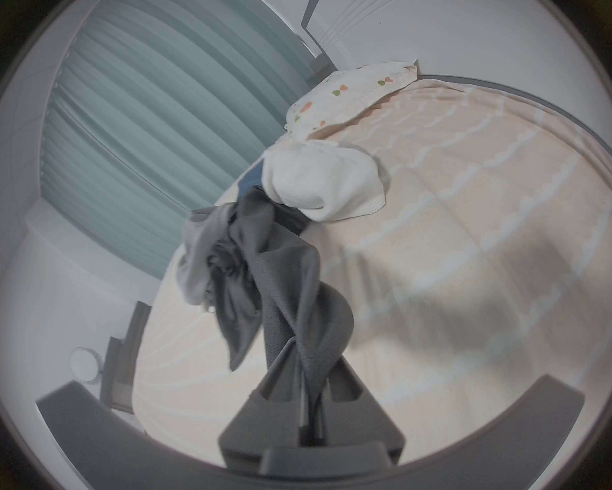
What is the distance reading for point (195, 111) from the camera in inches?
36.54

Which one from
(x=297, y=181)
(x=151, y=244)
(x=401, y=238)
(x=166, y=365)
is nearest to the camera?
(x=401, y=238)

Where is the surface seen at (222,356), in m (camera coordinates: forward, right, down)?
(0.252, -0.149, 0.200)

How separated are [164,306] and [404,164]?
1156 millimetres

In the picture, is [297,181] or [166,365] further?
[166,365]

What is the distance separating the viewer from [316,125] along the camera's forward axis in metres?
0.409

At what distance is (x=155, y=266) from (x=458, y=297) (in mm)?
3010

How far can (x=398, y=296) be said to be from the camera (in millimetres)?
143

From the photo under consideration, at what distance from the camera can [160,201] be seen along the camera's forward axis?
1.371 meters

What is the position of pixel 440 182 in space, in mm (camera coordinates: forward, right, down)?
(166, 163, -75)

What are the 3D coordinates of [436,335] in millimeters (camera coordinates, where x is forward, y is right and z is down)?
(105, 104, 72)

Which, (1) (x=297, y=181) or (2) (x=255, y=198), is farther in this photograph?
(2) (x=255, y=198)

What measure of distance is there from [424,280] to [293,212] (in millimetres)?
195

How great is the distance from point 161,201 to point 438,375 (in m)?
2.091

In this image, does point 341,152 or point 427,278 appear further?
point 341,152

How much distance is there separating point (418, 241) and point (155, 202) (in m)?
2.086

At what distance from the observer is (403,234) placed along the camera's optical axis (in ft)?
0.561

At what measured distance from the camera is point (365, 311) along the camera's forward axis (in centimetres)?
15.7

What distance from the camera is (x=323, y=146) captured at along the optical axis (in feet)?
0.753

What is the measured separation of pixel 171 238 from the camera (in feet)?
5.605

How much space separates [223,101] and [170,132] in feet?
1.652

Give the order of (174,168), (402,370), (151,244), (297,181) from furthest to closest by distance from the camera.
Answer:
(151,244) > (174,168) > (297,181) > (402,370)

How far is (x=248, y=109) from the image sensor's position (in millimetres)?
1017
